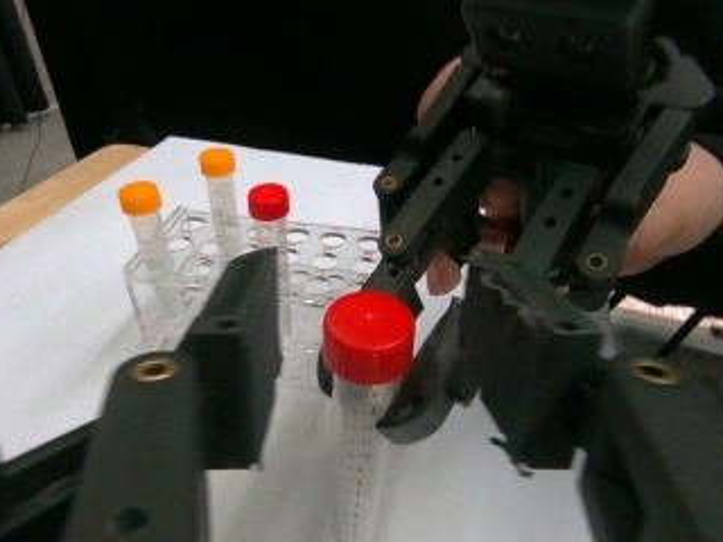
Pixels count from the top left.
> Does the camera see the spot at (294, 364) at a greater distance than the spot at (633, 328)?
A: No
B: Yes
A: No
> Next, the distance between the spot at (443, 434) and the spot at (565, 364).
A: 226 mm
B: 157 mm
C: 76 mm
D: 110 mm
A: 226 mm
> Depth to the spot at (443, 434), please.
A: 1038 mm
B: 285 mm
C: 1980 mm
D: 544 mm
B: 285 mm
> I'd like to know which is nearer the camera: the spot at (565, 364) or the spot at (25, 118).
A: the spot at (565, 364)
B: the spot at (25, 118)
A: the spot at (565, 364)
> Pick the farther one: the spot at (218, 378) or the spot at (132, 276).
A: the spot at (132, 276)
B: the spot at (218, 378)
A: the spot at (132, 276)
